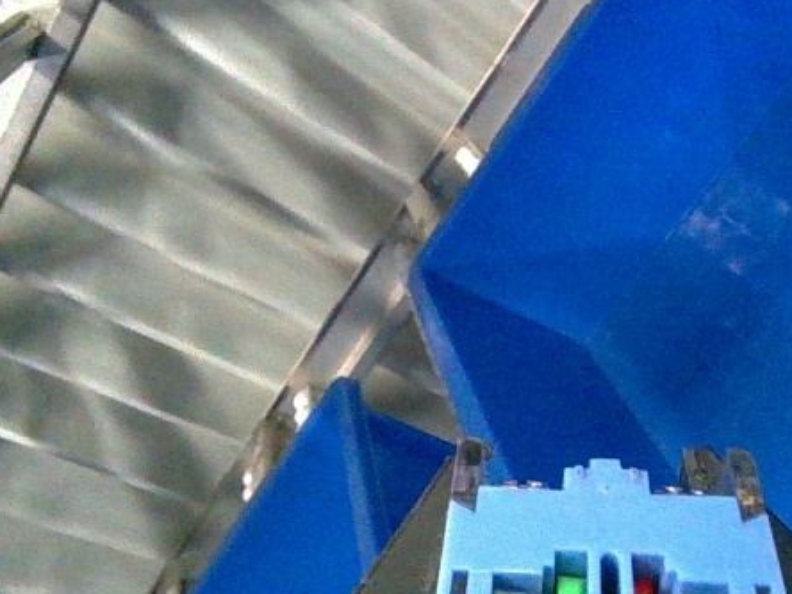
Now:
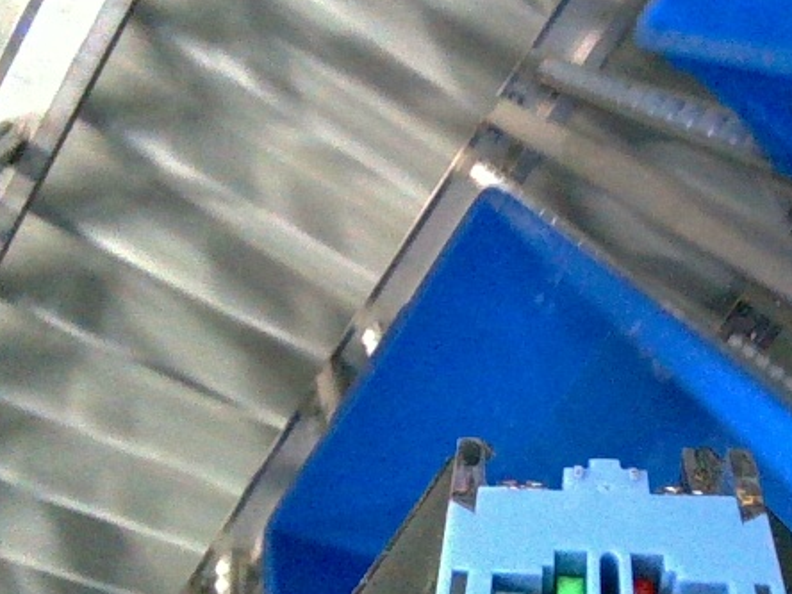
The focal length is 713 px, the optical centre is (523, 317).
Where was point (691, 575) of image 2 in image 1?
on the gripper
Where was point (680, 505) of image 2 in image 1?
on the gripper
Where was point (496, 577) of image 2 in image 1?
on the gripper
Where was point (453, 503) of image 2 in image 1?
on the gripper
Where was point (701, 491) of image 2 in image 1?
on the gripper
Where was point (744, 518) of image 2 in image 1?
on the gripper
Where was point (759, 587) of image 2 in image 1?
on the gripper
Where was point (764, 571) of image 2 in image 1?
on the gripper
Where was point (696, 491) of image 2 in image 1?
on the gripper
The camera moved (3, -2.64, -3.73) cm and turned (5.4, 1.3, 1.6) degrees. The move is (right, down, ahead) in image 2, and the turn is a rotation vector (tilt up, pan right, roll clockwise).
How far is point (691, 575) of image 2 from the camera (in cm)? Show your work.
Same point in image 1: it moves with the camera, so can't triangulate
Depth by eye ≈ 7.0 cm
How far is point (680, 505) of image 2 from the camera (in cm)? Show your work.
Same point in image 1: it moves with the camera, so can't triangulate
Depth by eye ≈ 7.8 cm
